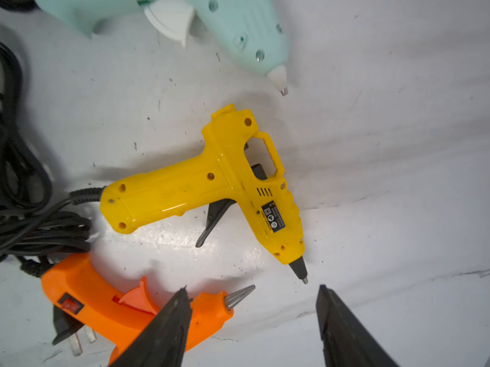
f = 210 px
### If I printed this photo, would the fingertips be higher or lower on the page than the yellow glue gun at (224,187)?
lower

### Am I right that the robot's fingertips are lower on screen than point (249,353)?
no

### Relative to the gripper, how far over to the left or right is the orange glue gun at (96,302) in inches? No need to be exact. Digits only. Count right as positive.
-4

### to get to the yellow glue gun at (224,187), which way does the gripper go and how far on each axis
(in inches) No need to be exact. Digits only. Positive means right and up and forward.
(-1, 1, 2)

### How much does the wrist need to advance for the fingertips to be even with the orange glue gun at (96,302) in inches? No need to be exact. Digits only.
1

